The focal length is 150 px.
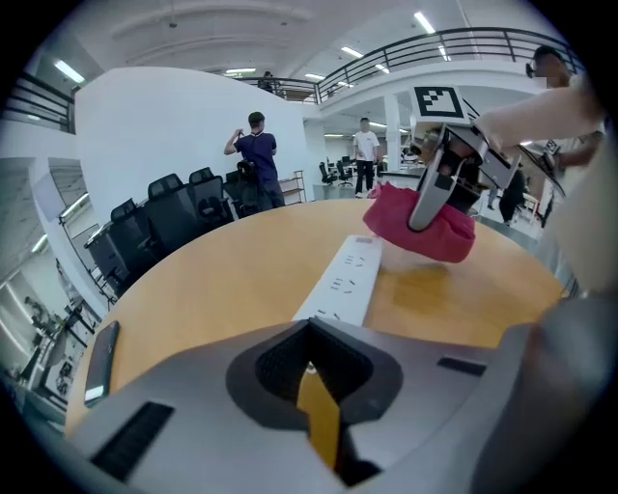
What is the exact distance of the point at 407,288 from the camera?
162 millimetres

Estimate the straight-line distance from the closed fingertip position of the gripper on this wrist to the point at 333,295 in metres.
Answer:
0.034

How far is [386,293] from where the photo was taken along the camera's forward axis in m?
0.162

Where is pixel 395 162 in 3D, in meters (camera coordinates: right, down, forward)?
(2.129, -2.085, 2.937)

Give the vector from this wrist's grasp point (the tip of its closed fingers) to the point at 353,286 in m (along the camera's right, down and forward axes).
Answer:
(0.039, -0.015, 0.033)

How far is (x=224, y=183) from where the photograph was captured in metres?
2.006

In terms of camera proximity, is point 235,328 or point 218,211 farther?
point 218,211

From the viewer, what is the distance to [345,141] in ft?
18.317

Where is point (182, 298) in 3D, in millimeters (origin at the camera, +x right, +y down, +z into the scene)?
(-217, 88, 203)

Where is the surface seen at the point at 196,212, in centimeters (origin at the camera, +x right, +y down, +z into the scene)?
(-111.7, -36.0, 124.8)

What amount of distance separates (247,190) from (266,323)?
183.6cm

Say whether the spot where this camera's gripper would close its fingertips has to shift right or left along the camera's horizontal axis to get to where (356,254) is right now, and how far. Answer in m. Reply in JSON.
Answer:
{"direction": "right", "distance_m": 0.056}

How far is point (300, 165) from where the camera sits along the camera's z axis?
267.7cm

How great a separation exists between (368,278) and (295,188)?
9.373ft

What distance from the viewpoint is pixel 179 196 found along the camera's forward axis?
1097 mm

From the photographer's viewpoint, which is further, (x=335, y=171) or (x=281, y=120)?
(x=335, y=171)

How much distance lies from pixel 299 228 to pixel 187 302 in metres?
0.285

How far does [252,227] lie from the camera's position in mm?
428

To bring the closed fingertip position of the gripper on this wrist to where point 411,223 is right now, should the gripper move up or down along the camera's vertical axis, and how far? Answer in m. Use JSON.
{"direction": "up", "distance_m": 0.085}

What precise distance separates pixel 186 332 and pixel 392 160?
4.244 metres

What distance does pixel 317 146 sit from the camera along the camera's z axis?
4941 mm

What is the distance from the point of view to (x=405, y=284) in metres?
0.168

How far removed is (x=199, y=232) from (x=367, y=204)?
1555 millimetres

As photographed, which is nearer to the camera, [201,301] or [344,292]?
[344,292]

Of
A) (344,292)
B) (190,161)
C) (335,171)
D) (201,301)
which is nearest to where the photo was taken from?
(344,292)

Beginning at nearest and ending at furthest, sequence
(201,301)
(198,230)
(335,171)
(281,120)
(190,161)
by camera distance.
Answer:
(201,301)
(198,230)
(190,161)
(281,120)
(335,171)

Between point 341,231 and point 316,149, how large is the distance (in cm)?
597.9
